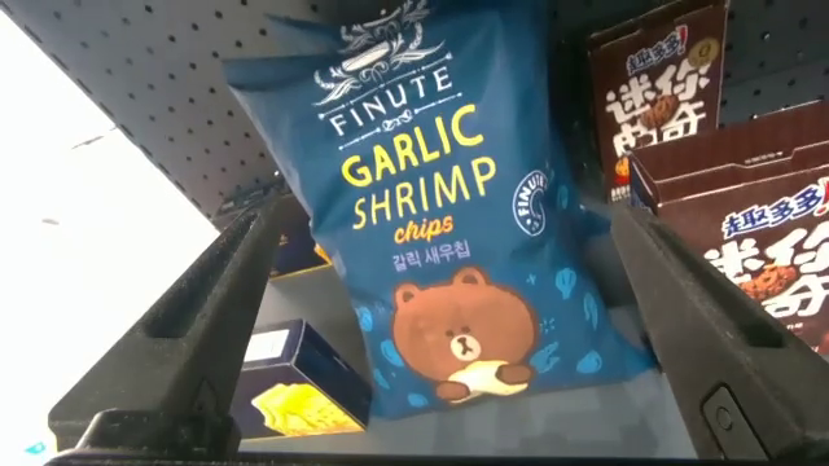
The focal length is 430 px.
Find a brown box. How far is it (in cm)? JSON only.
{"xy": [657, 53], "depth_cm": 30.4}
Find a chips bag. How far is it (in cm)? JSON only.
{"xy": [402, 121], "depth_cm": 22.6}
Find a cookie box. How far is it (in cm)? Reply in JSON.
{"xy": [303, 395], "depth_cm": 29.2}
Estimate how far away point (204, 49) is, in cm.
35.5
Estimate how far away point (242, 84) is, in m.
0.251
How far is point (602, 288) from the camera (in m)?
0.338
